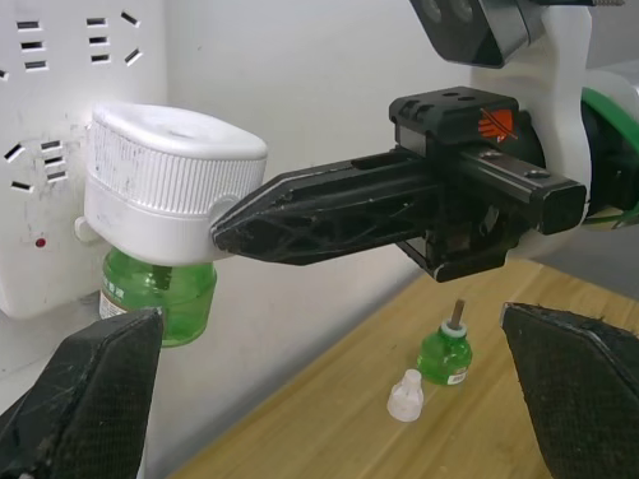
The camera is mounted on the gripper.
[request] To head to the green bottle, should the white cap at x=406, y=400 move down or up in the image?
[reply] up
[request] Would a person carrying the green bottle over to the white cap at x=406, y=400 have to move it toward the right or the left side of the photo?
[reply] right
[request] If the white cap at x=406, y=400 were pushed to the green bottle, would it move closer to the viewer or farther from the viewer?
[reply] closer
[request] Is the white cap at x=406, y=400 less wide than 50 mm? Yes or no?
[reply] Yes.
